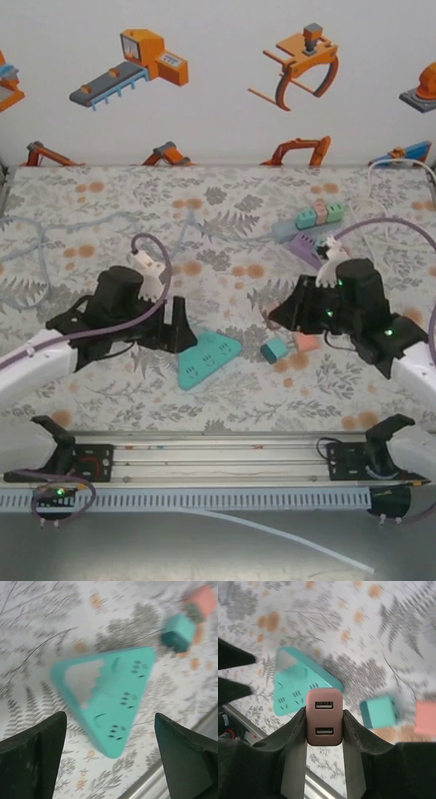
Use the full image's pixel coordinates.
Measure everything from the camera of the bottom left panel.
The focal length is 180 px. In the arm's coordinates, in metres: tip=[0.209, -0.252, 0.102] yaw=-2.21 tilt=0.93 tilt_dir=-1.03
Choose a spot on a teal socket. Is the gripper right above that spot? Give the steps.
Teal socket: at (124, 685)
Where the gripper would land: (89, 709)
Offset right in the image ~ 0.047 m
Offset up in the image ~ 0.025 m
Image right, in the arm's axes = (cos(yaw), sin(yaw)) = (cos(-2.21), sin(-2.21)) = (-0.597, -0.803)
Image up, in the arm's axes = (-sin(yaw), cos(yaw)) = (0.803, -0.597)
Move = offset right * image right + offset up * image up = 0.047 * (-0.597, -0.803) + 0.025 * (0.803, -0.597) = (-0.008, -0.053) m
New position = tip + move = (0.209, -0.252) + (-0.008, -0.053) = (0.201, -0.305) m
Length of the move = sqrt((-0.008)**2 + (-0.053)**2) = 0.054 m
Lined up (within 0.02 m)? 0.054 >= 0.02, so no
